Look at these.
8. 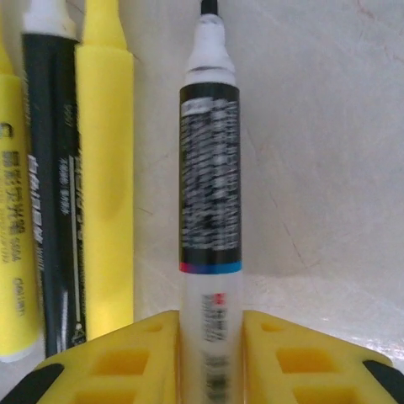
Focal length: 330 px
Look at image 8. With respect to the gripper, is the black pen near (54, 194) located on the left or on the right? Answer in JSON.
{"value": "left"}
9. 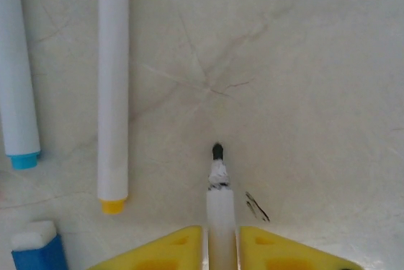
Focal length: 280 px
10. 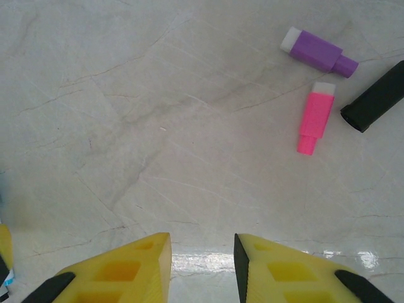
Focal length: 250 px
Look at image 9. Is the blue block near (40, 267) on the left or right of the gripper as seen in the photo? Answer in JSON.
{"value": "left"}
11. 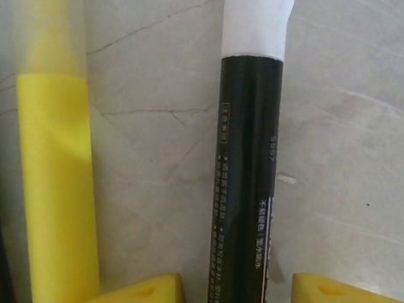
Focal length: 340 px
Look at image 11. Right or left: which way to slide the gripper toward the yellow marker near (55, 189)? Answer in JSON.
{"value": "left"}
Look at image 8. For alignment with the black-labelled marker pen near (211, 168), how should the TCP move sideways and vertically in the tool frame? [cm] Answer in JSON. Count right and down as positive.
{"right_cm": 0.0, "down_cm": -4.7}
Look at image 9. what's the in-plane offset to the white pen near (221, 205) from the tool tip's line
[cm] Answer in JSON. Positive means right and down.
{"right_cm": 0.0, "down_cm": -1.6}
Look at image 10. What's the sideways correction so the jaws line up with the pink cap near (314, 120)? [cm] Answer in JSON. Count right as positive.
{"right_cm": 6.3}
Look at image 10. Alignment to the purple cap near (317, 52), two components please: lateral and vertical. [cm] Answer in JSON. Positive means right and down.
{"right_cm": 6.2, "down_cm": -6.2}
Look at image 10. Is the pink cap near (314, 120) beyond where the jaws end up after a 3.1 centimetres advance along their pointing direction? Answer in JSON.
{"value": true}
